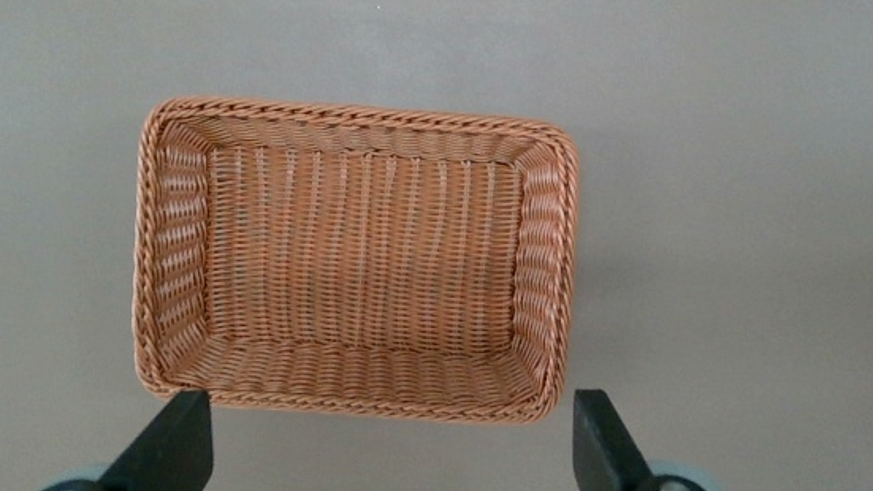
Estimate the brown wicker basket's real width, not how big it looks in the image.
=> 0.241 m.
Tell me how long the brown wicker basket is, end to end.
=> 0.343 m.
